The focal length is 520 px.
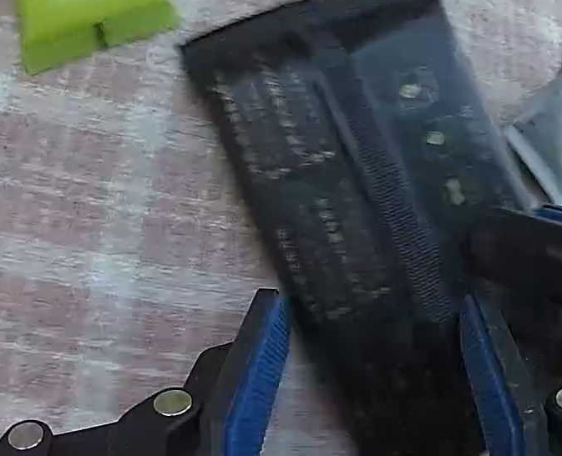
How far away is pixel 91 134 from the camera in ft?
0.409

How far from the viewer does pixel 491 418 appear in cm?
7.9

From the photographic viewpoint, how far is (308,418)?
128mm

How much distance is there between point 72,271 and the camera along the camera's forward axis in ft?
0.388

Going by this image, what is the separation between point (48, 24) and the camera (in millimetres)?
120

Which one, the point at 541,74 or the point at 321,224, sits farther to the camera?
the point at 541,74

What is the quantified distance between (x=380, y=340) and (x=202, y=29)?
9.8cm

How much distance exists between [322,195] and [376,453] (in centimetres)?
7.0

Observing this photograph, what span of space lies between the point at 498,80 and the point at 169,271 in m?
0.130

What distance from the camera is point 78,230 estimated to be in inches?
4.74

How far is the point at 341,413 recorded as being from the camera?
13.0 centimetres

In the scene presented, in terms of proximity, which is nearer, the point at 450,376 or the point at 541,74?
the point at 450,376

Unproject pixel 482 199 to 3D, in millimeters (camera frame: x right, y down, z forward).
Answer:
(54, -7, 131)

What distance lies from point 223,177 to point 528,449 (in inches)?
3.81

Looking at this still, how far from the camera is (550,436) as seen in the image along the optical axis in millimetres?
66

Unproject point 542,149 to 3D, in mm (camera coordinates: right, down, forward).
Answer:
(89, -26, 158)

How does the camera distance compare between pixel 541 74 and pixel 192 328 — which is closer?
pixel 192 328

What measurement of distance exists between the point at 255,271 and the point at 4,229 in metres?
0.065

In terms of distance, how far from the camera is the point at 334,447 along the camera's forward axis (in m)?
0.129

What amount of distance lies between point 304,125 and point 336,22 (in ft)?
0.105

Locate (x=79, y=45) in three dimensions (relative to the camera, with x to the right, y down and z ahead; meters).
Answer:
(-0.056, -0.047, 0.125)
